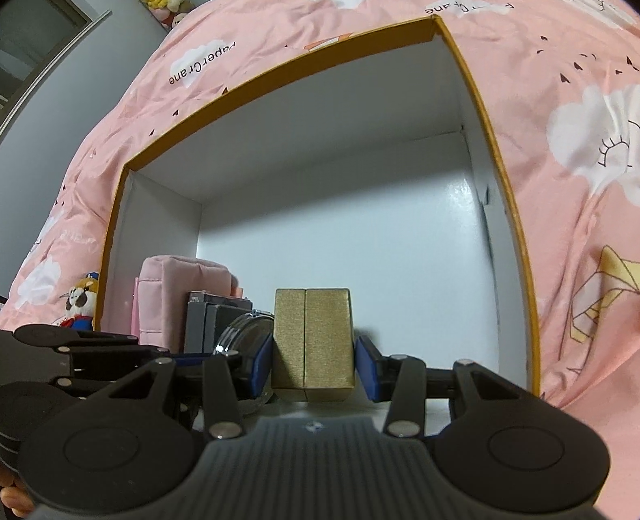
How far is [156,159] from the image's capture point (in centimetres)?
24.4

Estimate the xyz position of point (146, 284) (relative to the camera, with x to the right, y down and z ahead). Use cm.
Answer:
(-13.6, 1.8, 21.3)

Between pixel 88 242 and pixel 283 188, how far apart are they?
13.10 inches

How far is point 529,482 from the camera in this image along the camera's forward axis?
0.03 metres

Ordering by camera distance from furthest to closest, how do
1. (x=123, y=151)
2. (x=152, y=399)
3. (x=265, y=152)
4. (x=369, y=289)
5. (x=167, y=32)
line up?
1. (x=167, y=32)
2. (x=123, y=151)
3. (x=265, y=152)
4. (x=369, y=289)
5. (x=152, y=399)

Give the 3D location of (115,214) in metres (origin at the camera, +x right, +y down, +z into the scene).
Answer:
(-0.189, -0.044, 0.236)

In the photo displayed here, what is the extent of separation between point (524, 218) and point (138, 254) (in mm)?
331

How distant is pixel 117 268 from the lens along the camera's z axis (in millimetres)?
232

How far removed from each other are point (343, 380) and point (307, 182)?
0.19 metres

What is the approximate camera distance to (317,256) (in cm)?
24.8

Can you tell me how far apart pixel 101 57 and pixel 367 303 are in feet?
6.69

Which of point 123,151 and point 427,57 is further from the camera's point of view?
point 123,151

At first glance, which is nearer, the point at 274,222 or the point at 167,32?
the point at 274,222

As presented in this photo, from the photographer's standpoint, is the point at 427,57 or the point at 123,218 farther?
the point at 123,218

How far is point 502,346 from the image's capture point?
6.12 inches

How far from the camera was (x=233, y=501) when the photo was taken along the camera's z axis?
0.118 ft

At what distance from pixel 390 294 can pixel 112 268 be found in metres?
0.24

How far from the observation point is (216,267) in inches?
10.28

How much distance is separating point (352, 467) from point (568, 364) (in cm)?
17.1

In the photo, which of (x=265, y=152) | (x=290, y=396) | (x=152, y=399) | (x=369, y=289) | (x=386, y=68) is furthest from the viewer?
(x=265, y=152)

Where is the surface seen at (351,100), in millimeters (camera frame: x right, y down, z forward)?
(22, -111, 192)

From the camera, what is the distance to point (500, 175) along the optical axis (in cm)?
9.5

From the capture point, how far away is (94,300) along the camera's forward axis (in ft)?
0.97
